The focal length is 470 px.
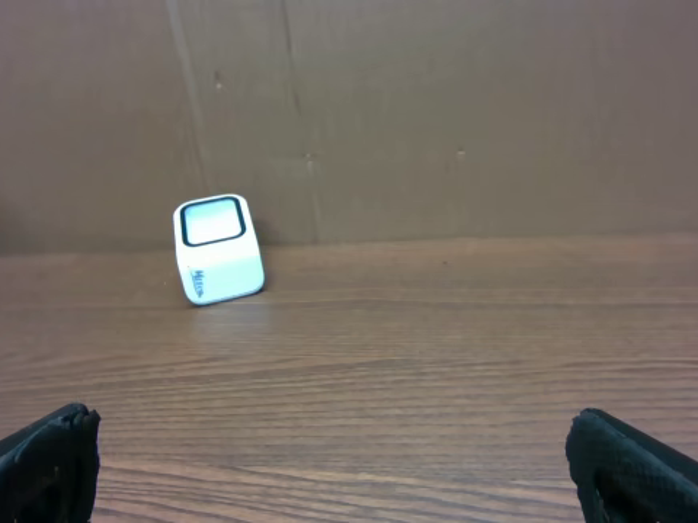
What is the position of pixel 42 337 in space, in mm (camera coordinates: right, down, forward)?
(-333, 83, 506)

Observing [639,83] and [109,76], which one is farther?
[109,76]

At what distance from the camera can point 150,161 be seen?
650 mm

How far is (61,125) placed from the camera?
2.130ft

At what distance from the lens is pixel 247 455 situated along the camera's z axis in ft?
1.082

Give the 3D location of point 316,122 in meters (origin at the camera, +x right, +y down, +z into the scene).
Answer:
(-0.041, -0.173, 0.587)

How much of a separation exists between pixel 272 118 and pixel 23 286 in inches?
16.08

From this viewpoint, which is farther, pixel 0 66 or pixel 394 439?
pixel 0 66

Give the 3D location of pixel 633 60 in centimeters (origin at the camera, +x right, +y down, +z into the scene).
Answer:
(30.5, -21.6, 50.3)

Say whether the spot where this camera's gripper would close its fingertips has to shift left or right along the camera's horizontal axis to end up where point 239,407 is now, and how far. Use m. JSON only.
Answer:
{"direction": "left", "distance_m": 0.086}

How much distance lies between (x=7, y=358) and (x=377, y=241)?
1.442 feet

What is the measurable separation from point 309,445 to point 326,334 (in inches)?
5.33

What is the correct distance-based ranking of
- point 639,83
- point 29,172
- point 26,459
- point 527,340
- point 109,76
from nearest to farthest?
point 26,459
point 527,340
point 639,83
point 109,76
point 29,172

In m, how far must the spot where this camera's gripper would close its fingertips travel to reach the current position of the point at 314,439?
0.259

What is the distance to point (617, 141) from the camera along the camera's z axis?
0.540m

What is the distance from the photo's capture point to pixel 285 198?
638 mm

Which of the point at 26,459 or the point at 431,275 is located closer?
the point at 26,459

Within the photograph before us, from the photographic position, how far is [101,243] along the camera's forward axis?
0.727m

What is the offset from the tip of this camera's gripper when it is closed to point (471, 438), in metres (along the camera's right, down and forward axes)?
(0.085, 0.086, 0.228)

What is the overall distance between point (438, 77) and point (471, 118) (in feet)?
0.202

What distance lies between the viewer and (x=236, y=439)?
344 mm

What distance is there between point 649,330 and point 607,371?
75 mm

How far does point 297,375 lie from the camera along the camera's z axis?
40.4cm

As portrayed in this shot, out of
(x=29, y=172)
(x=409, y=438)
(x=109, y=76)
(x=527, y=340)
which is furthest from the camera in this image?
(x=29, y=172)

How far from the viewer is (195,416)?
0.370 metres

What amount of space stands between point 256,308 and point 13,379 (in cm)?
23.6

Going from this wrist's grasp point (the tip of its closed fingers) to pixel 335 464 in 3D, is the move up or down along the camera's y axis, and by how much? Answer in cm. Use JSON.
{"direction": "down", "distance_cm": 10.2}
